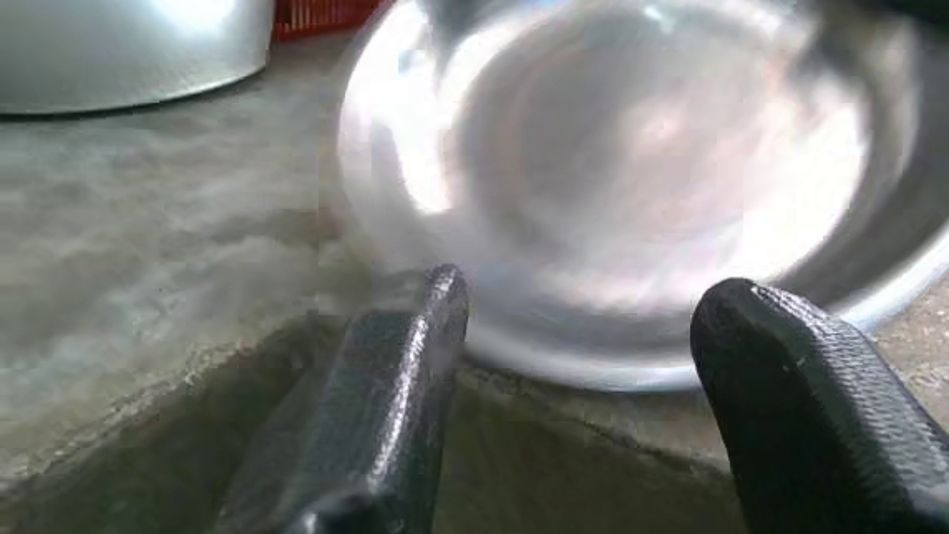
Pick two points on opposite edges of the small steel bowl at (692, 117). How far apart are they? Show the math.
Actual size ≈ 15.8 cm
Edge pixels: (360, 229), (944, 34)
Size in the image = √((944 − 360)² + (229 − 34)²) = 616 px
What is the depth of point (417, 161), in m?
0.19
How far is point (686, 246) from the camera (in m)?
0.18
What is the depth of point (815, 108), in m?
0.19
